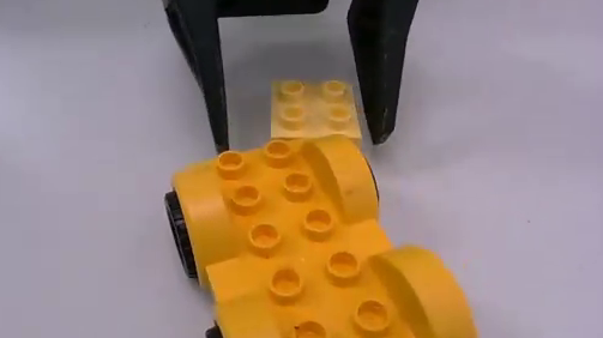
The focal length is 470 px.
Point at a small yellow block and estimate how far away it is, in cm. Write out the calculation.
Pixel: (307, 109)
Edges: (273, 107), (356, 113)
Size in pixels = √((356 - 273)² + (113 - 107)²) = 83 px
Physical size ≈ 3.1 cm
Depth = focal length × physical size / size in pixels = 470 × 3.1 / 83 = 17.6 cm
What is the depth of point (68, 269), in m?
0.153
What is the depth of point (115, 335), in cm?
13.7
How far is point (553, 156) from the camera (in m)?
0.189
